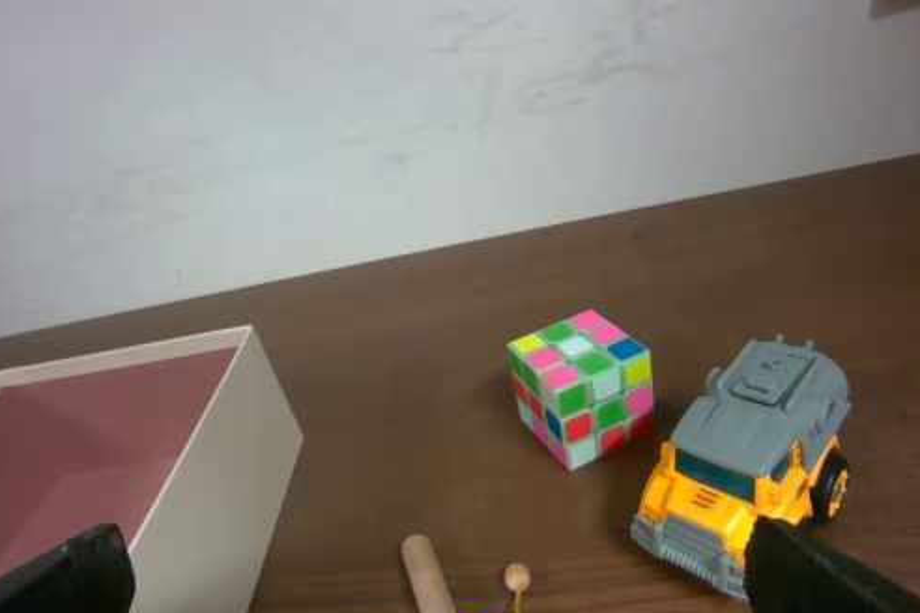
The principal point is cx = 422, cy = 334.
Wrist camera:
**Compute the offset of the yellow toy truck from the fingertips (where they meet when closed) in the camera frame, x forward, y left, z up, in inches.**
5.1, -4.8, -0.6

